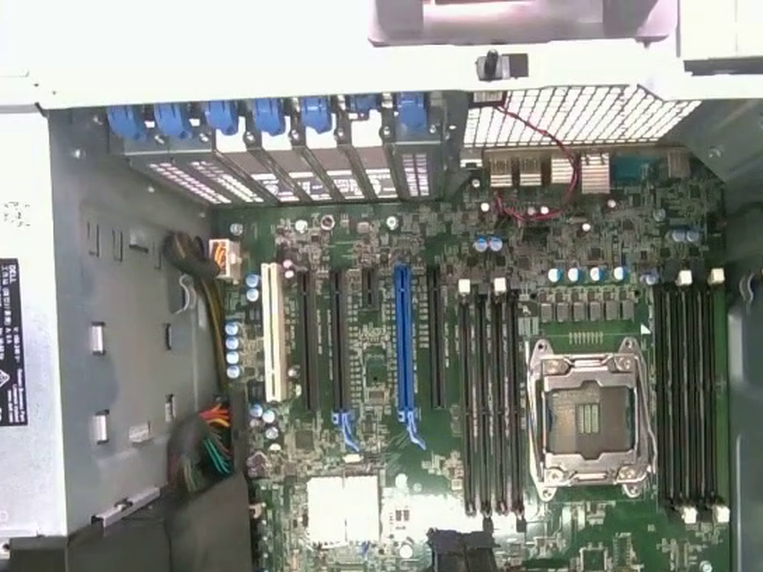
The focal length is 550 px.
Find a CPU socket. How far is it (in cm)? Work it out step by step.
Position in the image: (589, 407)
Endpoints: (589, 353), (593, 484)
Apparent size = sqrt((593 - 589)^2 + (484 - 353)^2) = 131 px
True size ≈ 8.3 cm
Distance from the camera = focal length * true size / apparent size = 550 * 8.3 / 131 = 34.8 cm
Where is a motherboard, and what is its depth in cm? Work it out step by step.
Position in the image: (452, 365)
Endpoints: (249, 402), (726, 385)
Apparent size = sqrt((726 - 249)^2 + (402 - 385)^2) = 477 px
True size ≈ 30.6 cm
Distance from the camera = focal length * true size / apparent size = 550 * 30.6 / 477 = 35.3 cm
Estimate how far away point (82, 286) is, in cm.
22.7
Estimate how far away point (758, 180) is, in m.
0.29
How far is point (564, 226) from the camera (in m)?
0.35
